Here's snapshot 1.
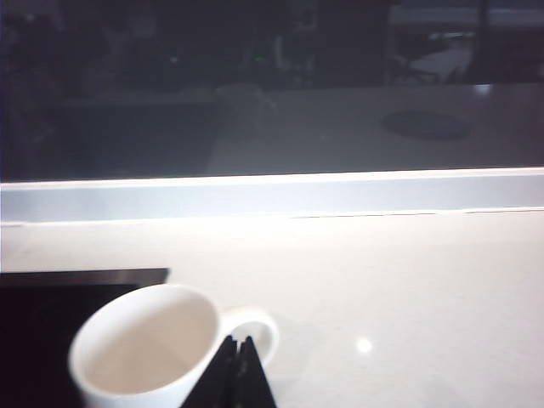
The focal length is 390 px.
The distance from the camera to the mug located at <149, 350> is 265 millimetres.
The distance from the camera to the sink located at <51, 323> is 356 millimetres.
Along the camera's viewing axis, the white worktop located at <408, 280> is 399 millimetres out.
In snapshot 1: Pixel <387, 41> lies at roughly 443 millimetres from the camera.
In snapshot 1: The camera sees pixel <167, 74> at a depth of 457 millimetres.
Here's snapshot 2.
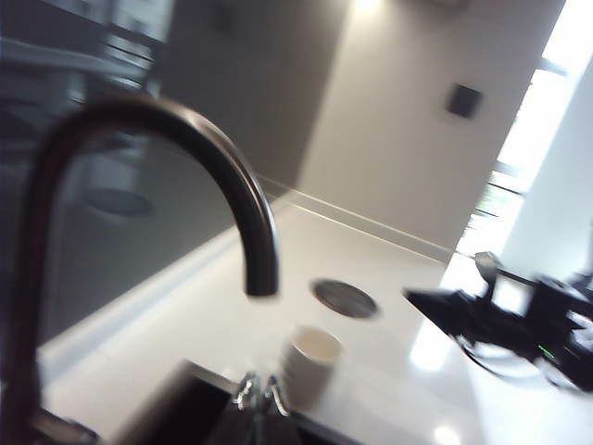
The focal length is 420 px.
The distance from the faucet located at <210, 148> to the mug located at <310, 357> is 412 millimetres.
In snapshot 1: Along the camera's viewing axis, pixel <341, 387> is 295 millimetres out.
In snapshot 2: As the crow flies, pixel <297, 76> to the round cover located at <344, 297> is 612 millimetres.
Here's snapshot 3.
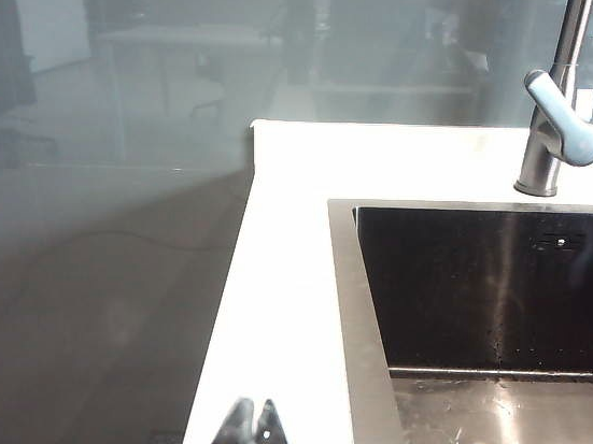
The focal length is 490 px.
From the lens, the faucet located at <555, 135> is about 483 millimetres away.
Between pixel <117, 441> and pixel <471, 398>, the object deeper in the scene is pixel <117, 441>.
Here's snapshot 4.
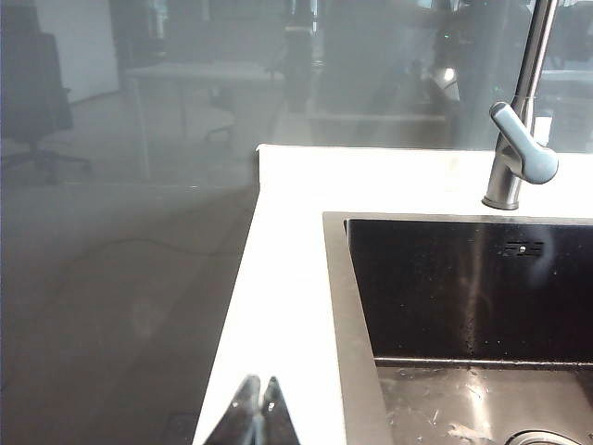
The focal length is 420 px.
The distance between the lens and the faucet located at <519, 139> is 469 millimetres.
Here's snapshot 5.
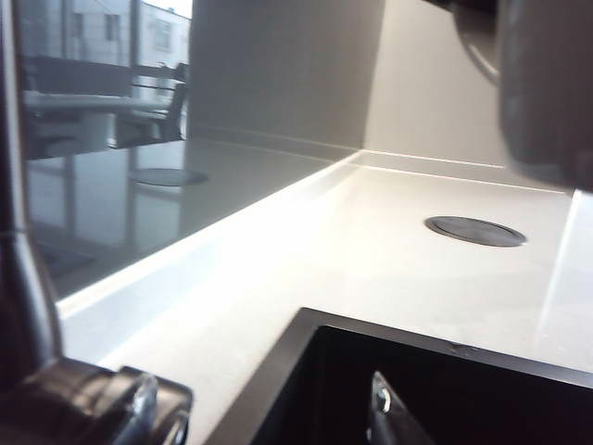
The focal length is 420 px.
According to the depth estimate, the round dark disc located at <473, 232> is 760 millimetres from the camera.
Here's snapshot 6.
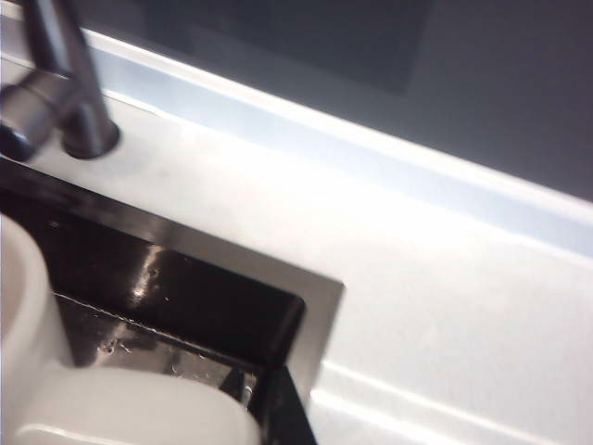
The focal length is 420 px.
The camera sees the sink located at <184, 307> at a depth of 304 millimetres.
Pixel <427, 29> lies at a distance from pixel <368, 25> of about 40 millimetres.
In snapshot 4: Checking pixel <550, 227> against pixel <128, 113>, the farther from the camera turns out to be pixel <128, 113>.
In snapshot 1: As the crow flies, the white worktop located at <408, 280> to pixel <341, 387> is 148 millimetres.
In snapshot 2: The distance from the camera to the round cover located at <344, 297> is 1032 millimetres.
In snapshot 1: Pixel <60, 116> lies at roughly 478 millimetres from the camera.
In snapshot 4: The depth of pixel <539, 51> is 470 millimetres.
